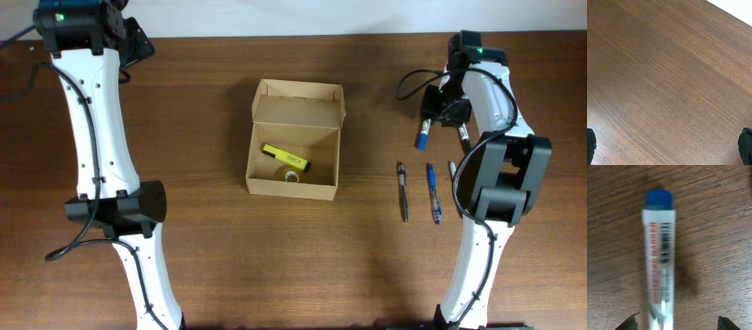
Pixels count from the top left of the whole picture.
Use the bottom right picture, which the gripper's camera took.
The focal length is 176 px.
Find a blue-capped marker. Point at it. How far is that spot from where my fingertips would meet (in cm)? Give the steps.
Where the fingertips would meet: pixel (678, 325), depth ~ 9.5 cm
Blue-capped marker: pixel (658, 273), depth ~ 9.2 cm
Forward = object depth - fingertip depth = 9.2 - 9.5 = -0.3 cm
Right of the fingertips ~ -1.0 cm
Down from the fingertips ~ -2.9 cm
Total distance = sqrt(forward**2 + right**2 + down**2) = sqrt((-0.3)**2 + (-1.0)**2 + (-2.9)**2) = 3.1 cm
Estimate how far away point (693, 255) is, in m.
0.105
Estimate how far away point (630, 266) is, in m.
0.108
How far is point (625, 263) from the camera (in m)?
0.108
